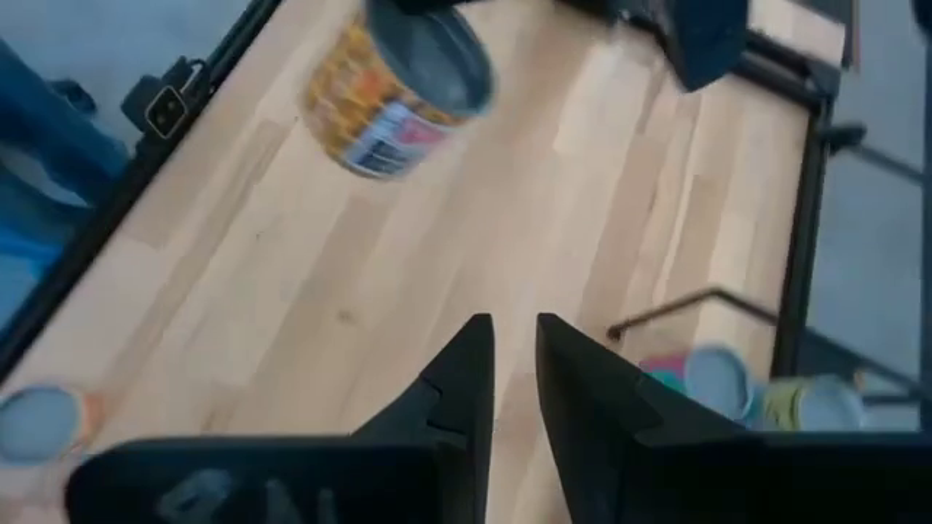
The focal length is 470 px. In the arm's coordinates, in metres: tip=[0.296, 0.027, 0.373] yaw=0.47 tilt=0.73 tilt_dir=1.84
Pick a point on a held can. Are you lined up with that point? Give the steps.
Held can: pixel (395, 88)
Going straight down, the gripper lands at: (408, 410)
Offset right in the picture ≈ -0.030 m
Offset up in the picture ≈ 0.099 m
Picture right, in the arm's axes = (cos(yaw), sin(yaw)) = (cos(0.47), sin(0.47)) = (0.892, 0.453)
Picture up, in the arm's axes = (-sin(yaw), cos(yaw)) = (-0.453, 0.892)
Move = offset right × picture right + offset up × picture up = -0.030 × (0.892, 0.453) + 0.099 × (-0.453, 0.892) = (-0.072, 0.075) m
Goal = tip + move = (0.296, 0.027) + (-0.072, 0.075) = (0.224, 0.102) m
Distance to move = √((-0.072)² + 0.075²) = 0.104 m
Lined up (within 0.02 m)? 0.104 ≥ 0.02, so no
